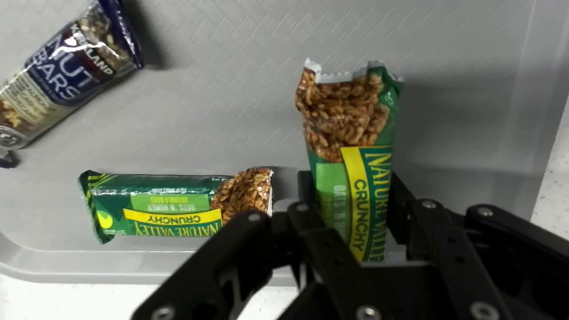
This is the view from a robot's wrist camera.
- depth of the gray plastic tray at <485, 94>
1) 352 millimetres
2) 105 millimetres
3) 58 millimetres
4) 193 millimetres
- 4
